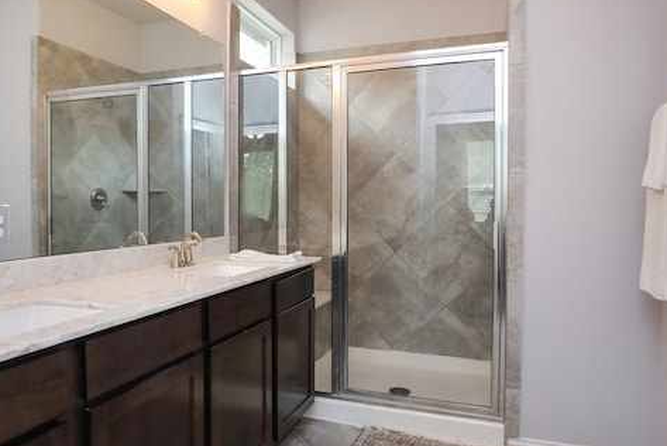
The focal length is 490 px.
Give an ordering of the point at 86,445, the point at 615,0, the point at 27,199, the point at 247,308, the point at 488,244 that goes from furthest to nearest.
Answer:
the point at 488,244, the point at 615,0, the point at 247,308, the point at 27,199, the point at 86,445

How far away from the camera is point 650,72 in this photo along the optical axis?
2.15 meters

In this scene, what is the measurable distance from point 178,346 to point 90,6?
135 centimetres

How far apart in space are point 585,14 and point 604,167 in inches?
26.6

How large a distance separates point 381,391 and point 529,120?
5.37 feet

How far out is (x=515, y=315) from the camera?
2.33 metres

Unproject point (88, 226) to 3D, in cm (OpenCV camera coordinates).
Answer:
(-93, 1, 179)

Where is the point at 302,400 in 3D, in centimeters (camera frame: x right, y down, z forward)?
(-16, 87, 239)

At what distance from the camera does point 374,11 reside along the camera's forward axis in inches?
138

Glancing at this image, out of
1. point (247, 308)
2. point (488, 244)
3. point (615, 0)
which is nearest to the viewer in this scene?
point (247, 308)

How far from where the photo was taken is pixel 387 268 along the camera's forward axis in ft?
10.1

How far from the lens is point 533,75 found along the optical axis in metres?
2.27

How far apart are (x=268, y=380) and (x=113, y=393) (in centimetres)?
91

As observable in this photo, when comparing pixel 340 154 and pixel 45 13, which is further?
pixel 340 154

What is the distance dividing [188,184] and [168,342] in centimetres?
115

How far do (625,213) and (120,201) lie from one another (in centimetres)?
215

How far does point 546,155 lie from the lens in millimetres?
2270

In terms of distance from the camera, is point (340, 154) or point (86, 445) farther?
point (340, 154)

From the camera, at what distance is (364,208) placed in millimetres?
2931

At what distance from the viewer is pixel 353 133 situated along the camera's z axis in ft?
9.34

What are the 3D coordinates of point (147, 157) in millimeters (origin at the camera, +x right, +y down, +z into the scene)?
(-830, -292, 2108)

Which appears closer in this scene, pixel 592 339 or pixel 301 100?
pixel 592 339

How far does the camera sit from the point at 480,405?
256 cm
